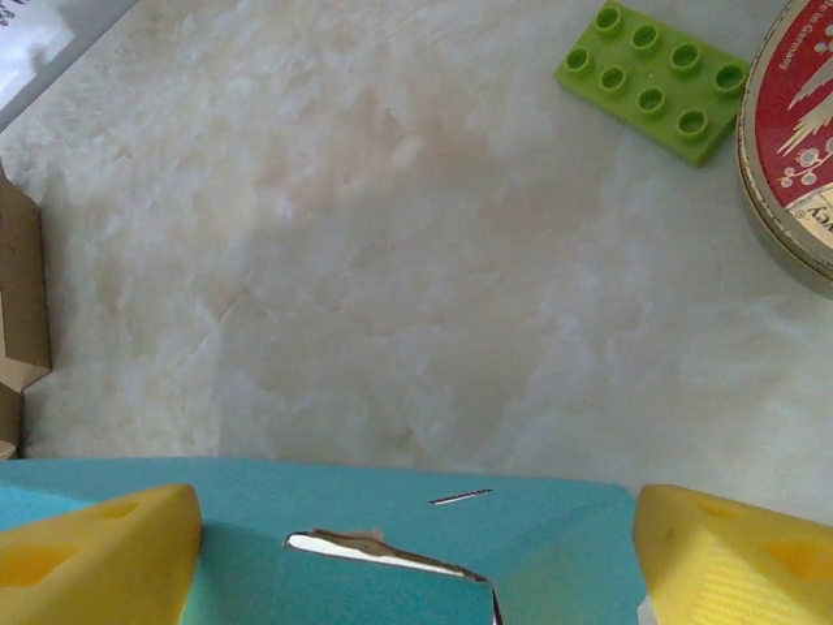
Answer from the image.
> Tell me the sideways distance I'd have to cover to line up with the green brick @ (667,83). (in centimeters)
Something like 8.3 centimeters right.
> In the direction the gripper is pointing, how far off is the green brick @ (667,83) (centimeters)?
Approximately 11.8 centimeters.
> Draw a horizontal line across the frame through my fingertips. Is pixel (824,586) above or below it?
In the frame, pixel (824,586) is below the fingertips.
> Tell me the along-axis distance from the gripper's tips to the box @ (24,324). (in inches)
Close to 11.0 inches.
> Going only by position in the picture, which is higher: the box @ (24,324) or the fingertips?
In the picture, the box @ (24,324) appears higher than the fingertips.
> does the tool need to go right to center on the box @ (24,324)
no
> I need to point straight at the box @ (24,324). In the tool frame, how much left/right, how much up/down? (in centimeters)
Shift 30.0 centimeters left and 10.1 centimeters down.
